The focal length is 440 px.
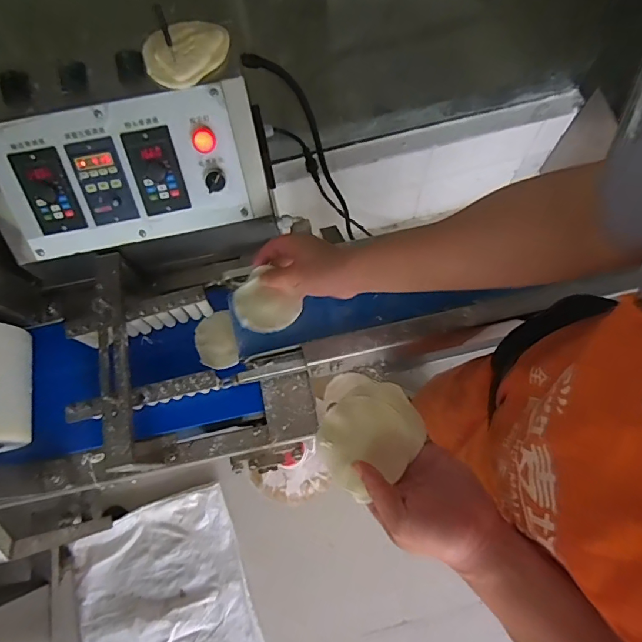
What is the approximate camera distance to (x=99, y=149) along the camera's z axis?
528 mm

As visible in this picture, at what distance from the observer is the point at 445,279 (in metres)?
0.459

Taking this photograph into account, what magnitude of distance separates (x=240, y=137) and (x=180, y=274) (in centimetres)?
24.8

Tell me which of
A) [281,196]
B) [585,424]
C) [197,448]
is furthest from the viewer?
[281,196]

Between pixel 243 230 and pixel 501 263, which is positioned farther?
pixel 243 230

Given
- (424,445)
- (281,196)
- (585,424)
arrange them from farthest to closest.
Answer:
(281,196), (424,445), (585,424)

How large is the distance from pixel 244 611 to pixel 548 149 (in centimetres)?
156.0

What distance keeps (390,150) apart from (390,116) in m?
0.082

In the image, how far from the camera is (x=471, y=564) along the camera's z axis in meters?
0.340

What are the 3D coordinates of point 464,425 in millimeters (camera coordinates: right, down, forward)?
(188, 137, 577)

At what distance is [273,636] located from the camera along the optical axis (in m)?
1.261

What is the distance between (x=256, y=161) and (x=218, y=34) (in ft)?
0.484

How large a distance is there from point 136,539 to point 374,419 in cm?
120.0

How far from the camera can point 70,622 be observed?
1.257 metres

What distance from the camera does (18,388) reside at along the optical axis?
0.573 metres

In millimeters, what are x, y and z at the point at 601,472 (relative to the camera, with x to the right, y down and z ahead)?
(177, 96, 278)

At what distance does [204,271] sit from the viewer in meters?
0.708

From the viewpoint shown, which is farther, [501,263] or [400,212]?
[400,212]

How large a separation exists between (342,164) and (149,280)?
2.227 feet

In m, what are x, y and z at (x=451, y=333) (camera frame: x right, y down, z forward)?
(0.181, 0.018, 0.613)

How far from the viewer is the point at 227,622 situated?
48.84 inches

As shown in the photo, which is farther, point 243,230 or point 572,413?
point 243,230

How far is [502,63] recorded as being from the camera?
1.314 metres
